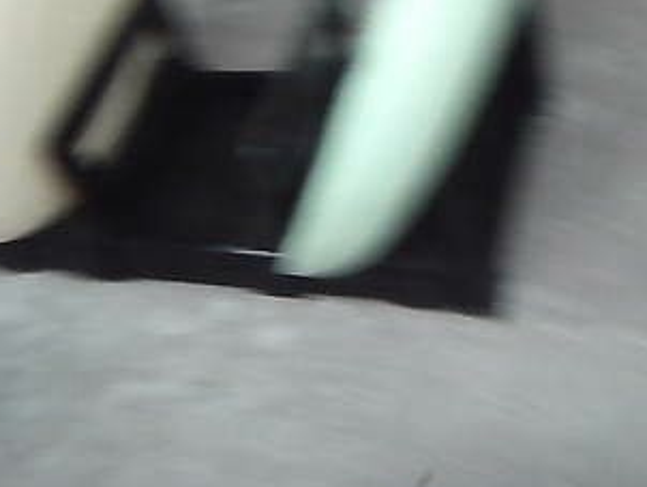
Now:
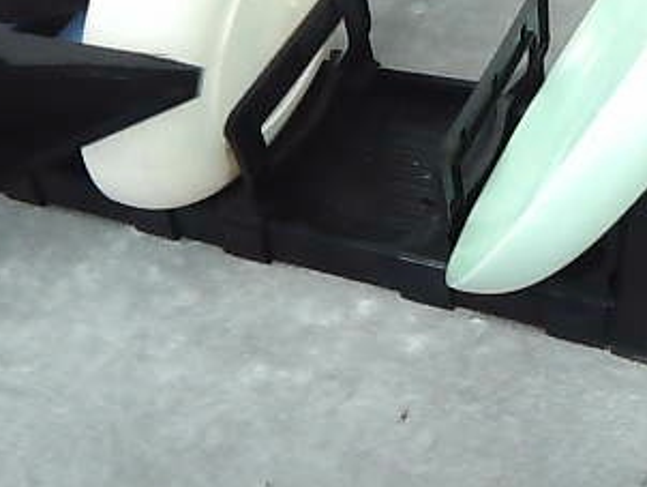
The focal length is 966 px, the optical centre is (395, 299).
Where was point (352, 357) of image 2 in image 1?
[214, 359]
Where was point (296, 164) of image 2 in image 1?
[133, 178]
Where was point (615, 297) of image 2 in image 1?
[452, 258]
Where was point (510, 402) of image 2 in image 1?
[371, 376]
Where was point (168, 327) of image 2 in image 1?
[27, 361]
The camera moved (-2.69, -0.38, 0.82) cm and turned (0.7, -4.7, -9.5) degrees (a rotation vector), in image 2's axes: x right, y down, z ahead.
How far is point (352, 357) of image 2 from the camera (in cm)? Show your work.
Match in image 1: (214, 359)
Lens distortion: small
Without the rotation = (214, 359) rotated by (-0.7, 4.7, 9.5) degrees = (286, 346)
Disparity in x = 286 - 352 = -66 px
Pixels from centre = 286 - 395 = -109 px
Depth = (focal length * move right - pixels from centre * move ahead) / disparity = (966 * (-2.69) - (-109) * 0.82) / (-66) = (-2598.54 - (-89.38)) / (-66) = -2509.16 / (-66) = 38.0 cm
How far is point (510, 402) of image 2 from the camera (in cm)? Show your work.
Match in image 1: (371, 376)
Lens distortion: small
Without the rotation = (371, 376) rotated by (-0.7, 4.7, 9.5) degrees = (437, 389)
Disparity in x = 437 - 510 = -73 px
Pixels from centre = 437 - 395 = 42 px
Depth = (focal length * move right - pixels from centre * move ahead) / disparity = (966 * (-2.69) - 42 * 0.82) / (-73) = (-2598.54 - 34.44) / (-73) = -2632.98 / (-73) = 36.1 cm
